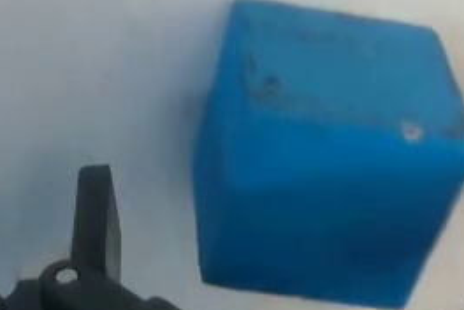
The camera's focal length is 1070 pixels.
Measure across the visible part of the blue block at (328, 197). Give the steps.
Actual span ≈ 6.7 cm
Edges: (312, 298), (357, 16)
Apparent span = √((357 - 312)² + (298 - 16)²) = 286 px
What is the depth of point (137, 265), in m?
0.310
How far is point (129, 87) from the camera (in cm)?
27.0
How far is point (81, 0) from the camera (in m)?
0.253
